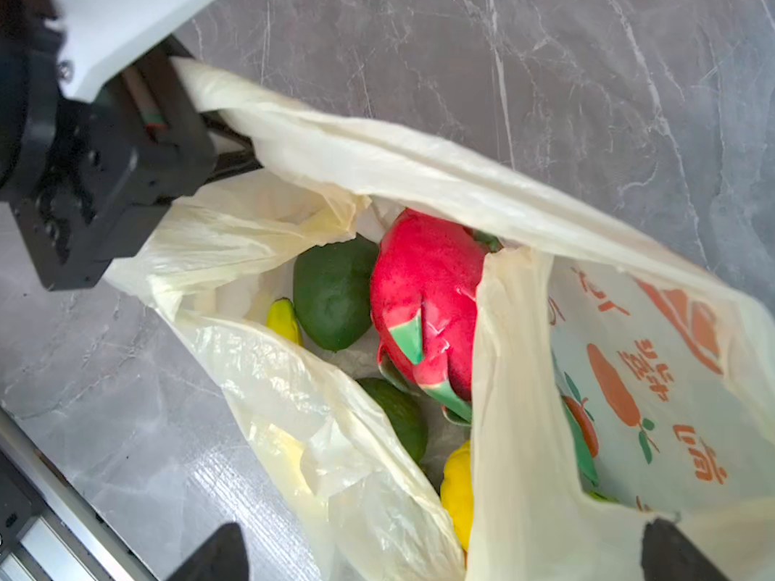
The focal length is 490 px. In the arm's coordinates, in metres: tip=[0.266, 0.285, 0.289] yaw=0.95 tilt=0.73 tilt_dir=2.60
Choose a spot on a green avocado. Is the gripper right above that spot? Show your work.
Green avocado: pixel (332, 297)
Spot straight below the gripper: (468, 440)
Error right in the picture ≈ -0.090 m
Error up in the picture ≈ 0.091 m
Picture right, in the arm's axes = (cos(yaw), sin(yaw)) = (cos(0.95), sin(0.95)) = (0.582, 0.813)
Picture up, in the arm's axes = (-sin(yaw), cos(yaw)) = (-0.813, 0.582)
Move = error right * picture right + error up * picture up = -0.090 * (0.582, 0.813) + 0.091 * (-0.813, 0.582) = (-0.126, -0.020) m
Target = tip + move = (0.266, 0.285) + (-0.126, -0.020) = (0.140, 0.265) m
Distance to move = sqrt((-0.126)^2 + (-0.020)^2) = 0.128 m
Lined up (within 0.02 m)? 0.128 >= 0.02, so no
